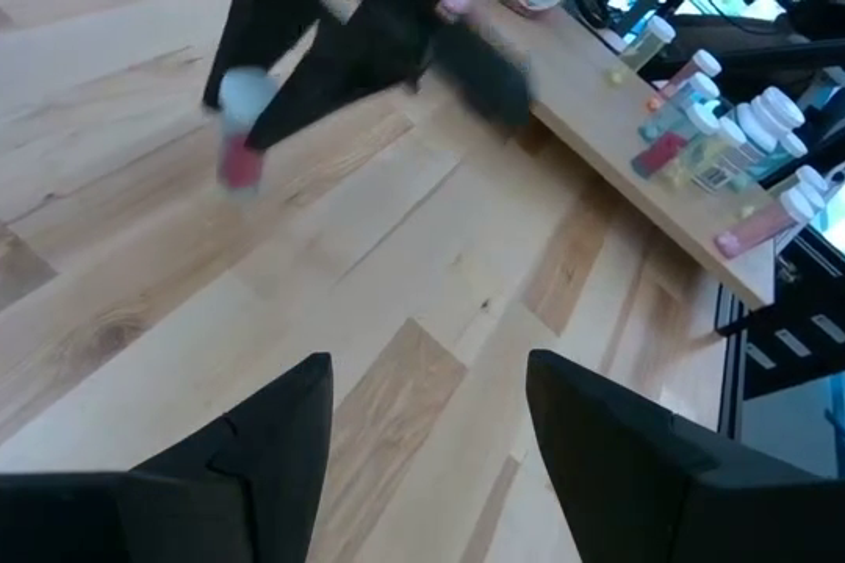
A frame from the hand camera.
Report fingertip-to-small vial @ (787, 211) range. 39.7 cm
